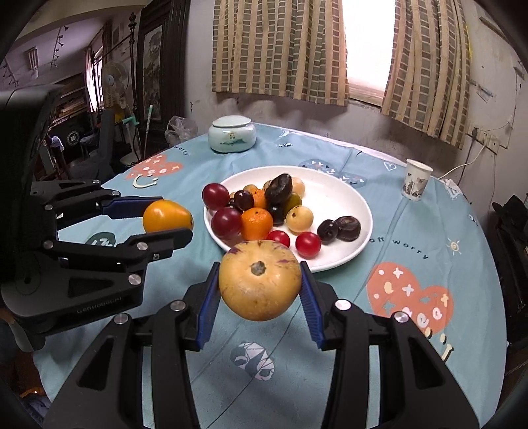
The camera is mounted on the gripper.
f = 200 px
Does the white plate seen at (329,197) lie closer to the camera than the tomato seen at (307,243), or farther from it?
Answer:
farther
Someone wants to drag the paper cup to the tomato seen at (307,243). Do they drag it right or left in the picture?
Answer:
left
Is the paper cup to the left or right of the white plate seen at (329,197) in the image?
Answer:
right
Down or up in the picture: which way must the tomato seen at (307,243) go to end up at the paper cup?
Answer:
up
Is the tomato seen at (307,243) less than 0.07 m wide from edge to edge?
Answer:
yes
